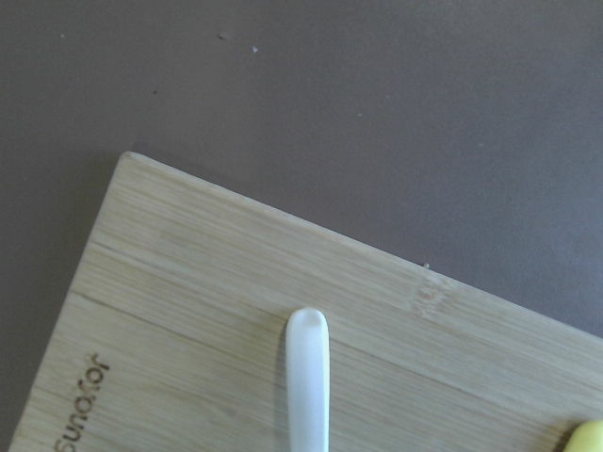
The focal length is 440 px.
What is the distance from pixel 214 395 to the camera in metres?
0.184

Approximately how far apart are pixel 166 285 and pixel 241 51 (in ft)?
0.358

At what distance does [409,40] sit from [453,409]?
162mm

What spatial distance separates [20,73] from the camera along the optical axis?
0.199 meters

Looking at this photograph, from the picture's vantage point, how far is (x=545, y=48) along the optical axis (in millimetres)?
195

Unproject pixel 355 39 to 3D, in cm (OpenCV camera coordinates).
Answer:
(2.4, -8.4, 19.6)

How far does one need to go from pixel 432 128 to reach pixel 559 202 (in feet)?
0.218

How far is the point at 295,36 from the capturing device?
0.196 metres

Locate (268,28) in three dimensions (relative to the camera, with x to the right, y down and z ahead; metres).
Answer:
(-0.016, -0.088, 0.196)

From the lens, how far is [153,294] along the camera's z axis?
0.183 metres

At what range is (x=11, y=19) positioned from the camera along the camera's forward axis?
0.198 meters

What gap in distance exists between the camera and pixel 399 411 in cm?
18.4

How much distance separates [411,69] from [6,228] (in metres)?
0.199

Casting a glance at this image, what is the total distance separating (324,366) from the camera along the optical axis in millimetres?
173

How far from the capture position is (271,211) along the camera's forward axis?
184 mm

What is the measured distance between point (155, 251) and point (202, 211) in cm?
2.6

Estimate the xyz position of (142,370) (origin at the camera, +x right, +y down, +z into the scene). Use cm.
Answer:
(-6.8, 6.2, 18.4)

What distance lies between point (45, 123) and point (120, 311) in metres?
0.094
